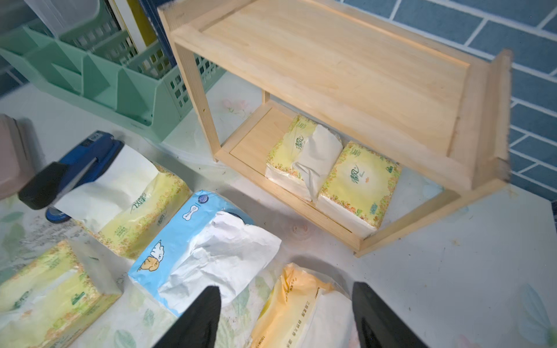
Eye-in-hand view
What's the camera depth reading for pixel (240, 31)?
approximately 21.0 cm
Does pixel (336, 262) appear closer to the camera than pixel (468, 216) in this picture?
yes
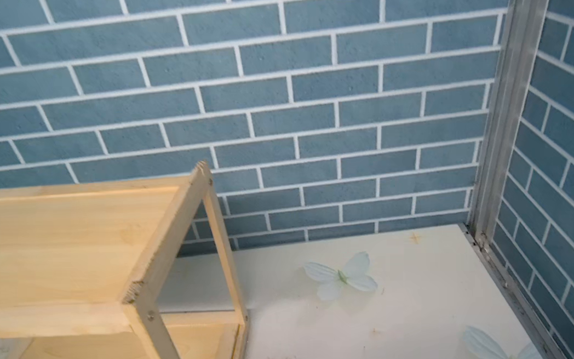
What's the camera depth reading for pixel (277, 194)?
approximately 60.8 cm
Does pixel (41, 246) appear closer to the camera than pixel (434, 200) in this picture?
yes
